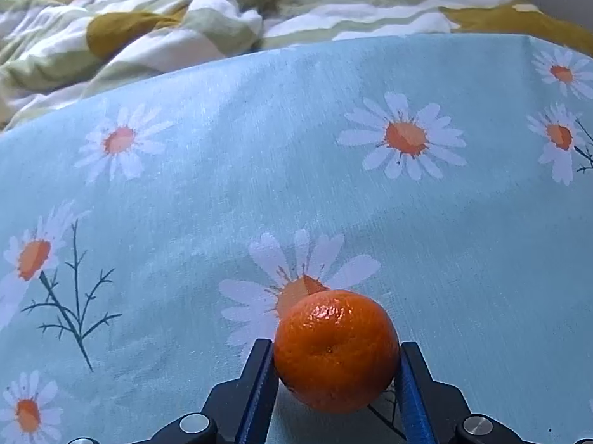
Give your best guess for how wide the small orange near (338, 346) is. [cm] 3.5 centimetres
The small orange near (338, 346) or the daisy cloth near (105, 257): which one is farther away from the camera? The daisy cloth
